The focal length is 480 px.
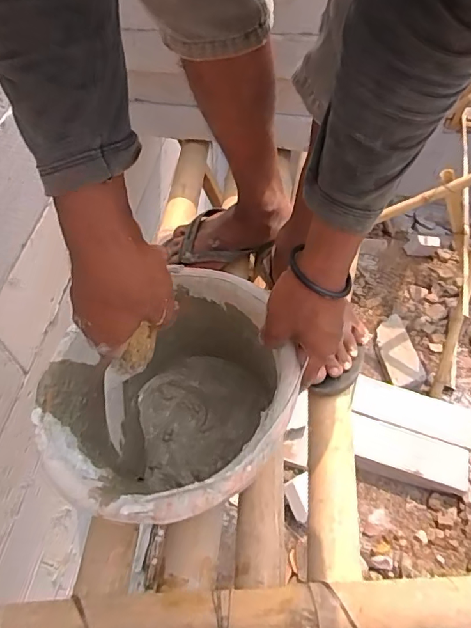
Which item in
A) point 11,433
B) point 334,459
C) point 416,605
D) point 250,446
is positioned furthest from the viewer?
point 11,433

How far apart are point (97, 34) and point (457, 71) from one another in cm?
21.8

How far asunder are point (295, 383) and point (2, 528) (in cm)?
79.0

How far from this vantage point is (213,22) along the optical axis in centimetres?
46.1

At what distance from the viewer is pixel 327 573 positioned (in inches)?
21.31

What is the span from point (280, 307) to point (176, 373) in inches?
10.31

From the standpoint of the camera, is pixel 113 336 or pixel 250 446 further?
pixel 250 446

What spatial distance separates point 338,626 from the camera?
506mm

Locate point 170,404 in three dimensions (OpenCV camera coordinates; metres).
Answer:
(-0.077, 0.104, 0.595)

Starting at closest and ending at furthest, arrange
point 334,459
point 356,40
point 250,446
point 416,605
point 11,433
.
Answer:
point 356,40 < point 250,446 < point 416,605 < point 334,459 < point 11,433

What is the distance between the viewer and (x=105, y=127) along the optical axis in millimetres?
272

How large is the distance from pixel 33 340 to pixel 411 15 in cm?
84.7

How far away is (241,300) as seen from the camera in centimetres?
49.5

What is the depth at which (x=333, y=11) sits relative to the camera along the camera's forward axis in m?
0.408

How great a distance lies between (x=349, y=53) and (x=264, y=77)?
0.877 feet

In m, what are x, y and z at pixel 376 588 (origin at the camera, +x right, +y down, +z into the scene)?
(0.140, 0.267, 0.517)

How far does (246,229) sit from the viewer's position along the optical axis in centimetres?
71.9

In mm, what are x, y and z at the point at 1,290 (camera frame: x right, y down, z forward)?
(-373, -41, 766)

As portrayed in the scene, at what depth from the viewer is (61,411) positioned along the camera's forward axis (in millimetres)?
502

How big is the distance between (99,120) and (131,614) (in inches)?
18.62

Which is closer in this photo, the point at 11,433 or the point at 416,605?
the point at 416,605

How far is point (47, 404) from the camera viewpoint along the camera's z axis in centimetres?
49.1

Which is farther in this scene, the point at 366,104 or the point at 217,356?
the point at 217,356
